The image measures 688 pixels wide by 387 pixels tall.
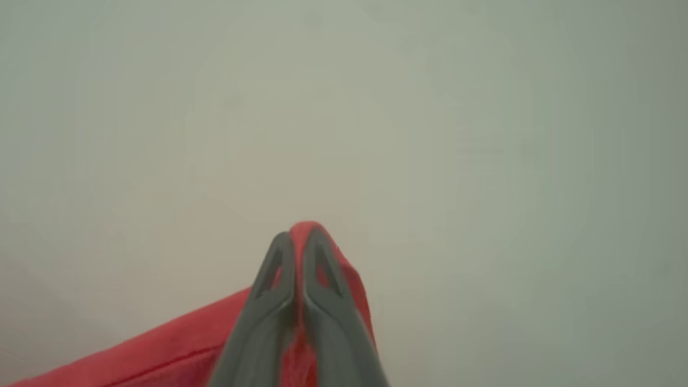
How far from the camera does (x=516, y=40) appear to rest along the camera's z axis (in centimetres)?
27.4

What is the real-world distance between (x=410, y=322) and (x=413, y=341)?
0.016 m

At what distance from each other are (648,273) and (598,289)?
1.30 inches

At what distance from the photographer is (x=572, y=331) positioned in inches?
10.80

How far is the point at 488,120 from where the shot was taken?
0.928ft

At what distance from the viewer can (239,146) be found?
32.1 centimetres

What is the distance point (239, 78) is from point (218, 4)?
6.3cm

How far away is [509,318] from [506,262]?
0.145ft

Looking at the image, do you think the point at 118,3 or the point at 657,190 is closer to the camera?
the point at 657,190

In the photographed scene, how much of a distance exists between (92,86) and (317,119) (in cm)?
22.3

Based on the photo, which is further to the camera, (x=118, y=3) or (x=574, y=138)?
(x=118, y=3)

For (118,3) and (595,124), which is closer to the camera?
(595,124)

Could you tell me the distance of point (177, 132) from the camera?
1.076 feet

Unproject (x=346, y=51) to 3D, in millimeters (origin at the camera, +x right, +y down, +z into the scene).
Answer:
(2, -108, 295)

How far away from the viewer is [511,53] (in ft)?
0.903

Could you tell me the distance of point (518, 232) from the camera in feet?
0.935

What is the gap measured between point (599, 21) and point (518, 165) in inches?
4.09

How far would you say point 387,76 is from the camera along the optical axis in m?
0.291

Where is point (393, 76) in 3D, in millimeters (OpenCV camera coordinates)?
(36, -88, 290)

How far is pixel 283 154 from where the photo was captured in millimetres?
315

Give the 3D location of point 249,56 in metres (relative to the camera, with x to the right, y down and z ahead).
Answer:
(-0.078, -0.113, 0.310)
